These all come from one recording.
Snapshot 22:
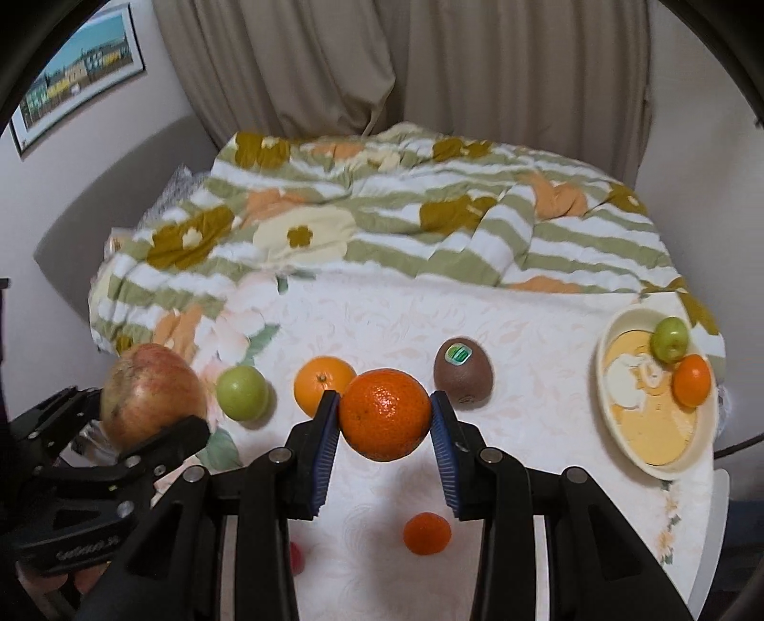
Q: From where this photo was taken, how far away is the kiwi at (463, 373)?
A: About 22.9 centimetres
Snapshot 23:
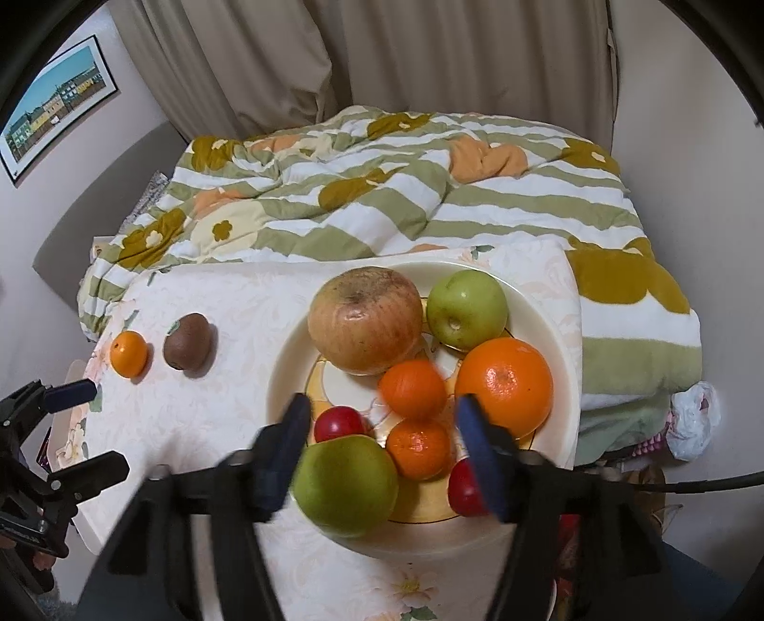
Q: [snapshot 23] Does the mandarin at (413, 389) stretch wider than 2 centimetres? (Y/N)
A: Y
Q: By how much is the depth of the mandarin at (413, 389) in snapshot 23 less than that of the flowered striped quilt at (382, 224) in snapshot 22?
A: 53.7 centimetres
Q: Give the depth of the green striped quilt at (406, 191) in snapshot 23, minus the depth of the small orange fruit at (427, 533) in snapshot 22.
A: 38.3 centimetres
